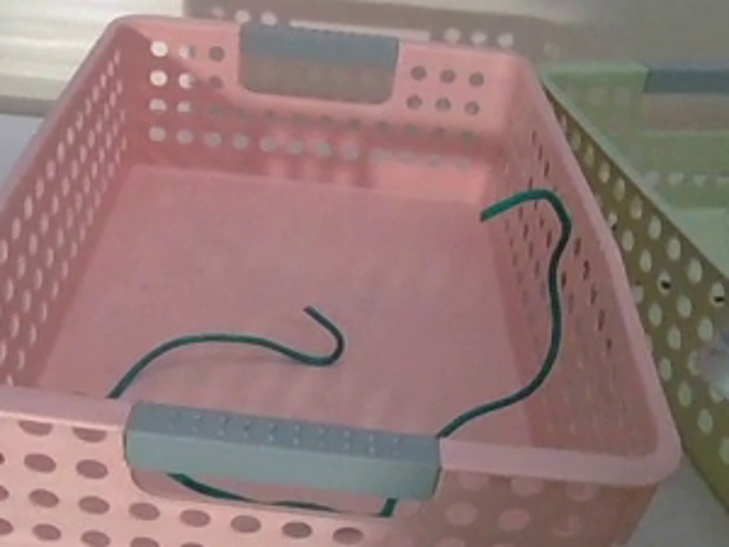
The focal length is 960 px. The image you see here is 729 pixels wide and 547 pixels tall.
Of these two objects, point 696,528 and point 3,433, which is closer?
point 3,433

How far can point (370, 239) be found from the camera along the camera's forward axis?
0.471m

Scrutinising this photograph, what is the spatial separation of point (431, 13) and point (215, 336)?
0.273m

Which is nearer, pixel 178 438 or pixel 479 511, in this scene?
pixel 178 438

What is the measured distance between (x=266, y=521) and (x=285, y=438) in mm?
41

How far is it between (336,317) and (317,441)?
17.7cm

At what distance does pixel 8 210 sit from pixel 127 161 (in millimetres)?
176

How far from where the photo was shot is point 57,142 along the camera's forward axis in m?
0.366

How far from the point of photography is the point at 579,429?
323mm

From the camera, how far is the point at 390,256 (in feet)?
1.512

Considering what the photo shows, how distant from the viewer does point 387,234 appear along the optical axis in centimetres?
47.7

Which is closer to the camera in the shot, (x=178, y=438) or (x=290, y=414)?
(x=178, y=438)

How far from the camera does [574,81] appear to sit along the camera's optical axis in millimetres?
475

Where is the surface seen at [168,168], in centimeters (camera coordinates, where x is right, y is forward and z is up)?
(-10.5, 50.3, 5.6)

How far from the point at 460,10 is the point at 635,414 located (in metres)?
0.341

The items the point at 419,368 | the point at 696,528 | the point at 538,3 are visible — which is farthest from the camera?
the point at 538,3

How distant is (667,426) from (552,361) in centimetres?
9.5

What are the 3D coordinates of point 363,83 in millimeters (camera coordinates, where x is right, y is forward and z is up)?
(-1, 485, 96)

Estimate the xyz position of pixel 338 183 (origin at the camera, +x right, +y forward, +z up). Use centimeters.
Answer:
(-1.5, 51.0, 4.8)

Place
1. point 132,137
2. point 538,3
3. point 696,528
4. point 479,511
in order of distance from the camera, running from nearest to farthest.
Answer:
point 479,511 < point 696,528 < point 132,137 < point 538,3

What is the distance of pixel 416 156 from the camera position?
0.504 m

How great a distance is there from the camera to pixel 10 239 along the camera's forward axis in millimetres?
319

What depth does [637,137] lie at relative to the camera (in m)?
0.505
